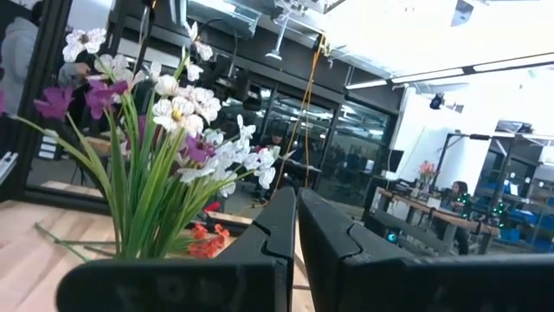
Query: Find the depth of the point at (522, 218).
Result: The z-distance from the camera to the point at (522, 218) is 169.2 in.
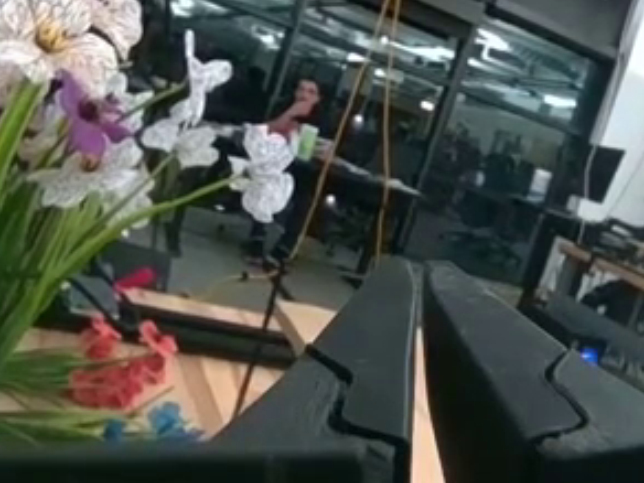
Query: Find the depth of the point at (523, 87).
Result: The z-distance from the camera to the point at (523, 87) is 181.2 in.
